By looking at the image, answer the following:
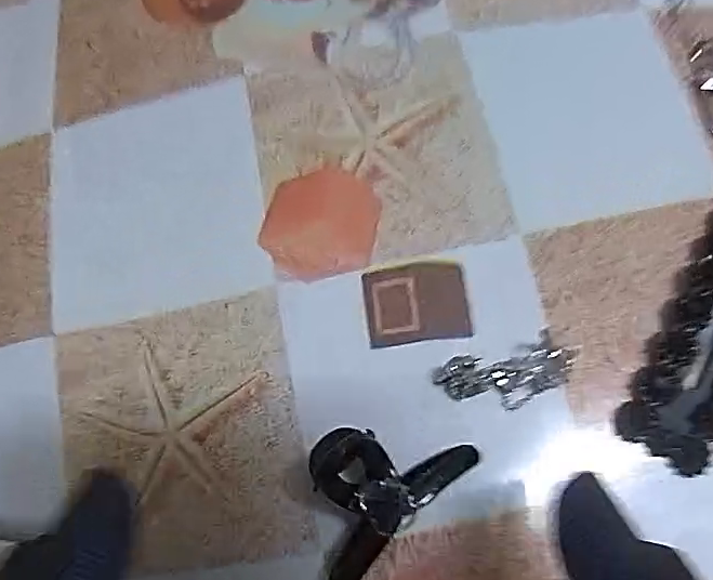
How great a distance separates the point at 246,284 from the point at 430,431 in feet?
0.195

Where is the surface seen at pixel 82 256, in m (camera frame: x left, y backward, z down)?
(0.077, -0.176, -0.009)

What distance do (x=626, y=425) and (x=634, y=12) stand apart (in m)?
0.130

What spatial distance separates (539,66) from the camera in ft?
0.605

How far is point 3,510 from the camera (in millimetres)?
156

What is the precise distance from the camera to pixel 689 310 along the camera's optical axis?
153 millimetres

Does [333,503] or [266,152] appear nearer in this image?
[333,503]

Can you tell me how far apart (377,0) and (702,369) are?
14.3 cm

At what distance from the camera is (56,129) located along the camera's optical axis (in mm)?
191

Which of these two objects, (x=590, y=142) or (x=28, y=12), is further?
(x=28, y=12)

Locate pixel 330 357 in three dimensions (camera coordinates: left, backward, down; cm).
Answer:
(0.6, -16.3, 1.7)

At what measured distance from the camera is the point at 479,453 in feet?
0.503

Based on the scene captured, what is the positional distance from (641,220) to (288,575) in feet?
0.421

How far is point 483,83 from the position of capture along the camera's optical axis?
18.4 cm

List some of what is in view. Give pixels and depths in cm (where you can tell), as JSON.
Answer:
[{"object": "black beaded barrette", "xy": [712, 330], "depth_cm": 15.2}, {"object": "silver chain", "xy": [506, 374]}]

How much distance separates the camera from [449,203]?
0.173 meters

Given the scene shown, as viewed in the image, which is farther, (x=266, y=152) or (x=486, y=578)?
(x=266, y=152)

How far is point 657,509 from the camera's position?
0.146 m
